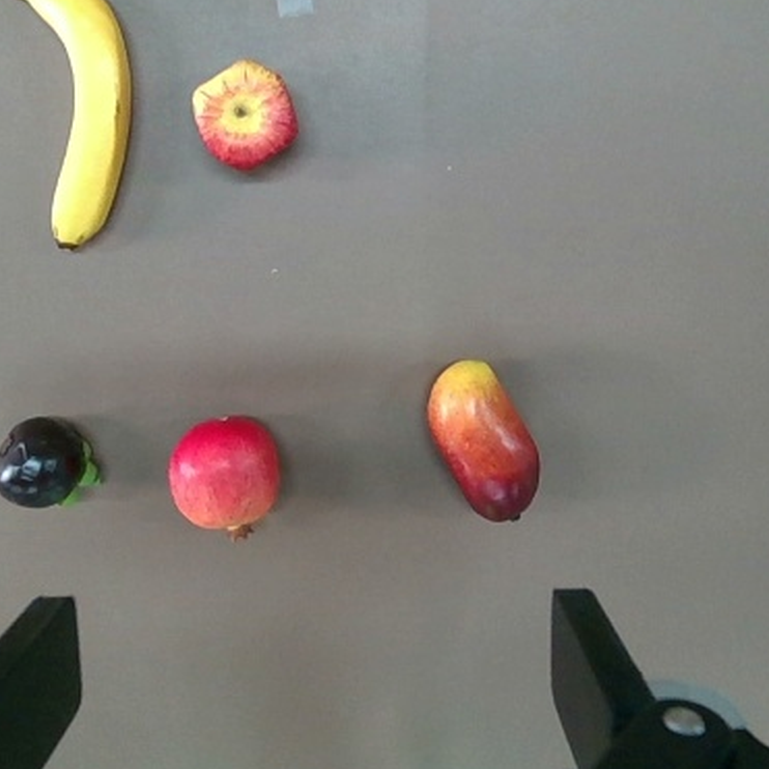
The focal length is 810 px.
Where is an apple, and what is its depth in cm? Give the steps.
Pixel: (247, 123)
Opposite edges: (220, 73), (270, 157)
Size in pixels = sqrt((270 - 220)**2 + (157 - 73)**2) = 98 px
Physical size ~ 6.2 cm
Depth = focal length * physical size / size in pixels = 810 * 6.2 / 98 = 51.2 cm
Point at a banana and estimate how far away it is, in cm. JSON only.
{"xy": [67, 3], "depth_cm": 51.7}
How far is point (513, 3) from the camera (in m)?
0.555
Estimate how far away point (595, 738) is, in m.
0.126
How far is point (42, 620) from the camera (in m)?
0.137
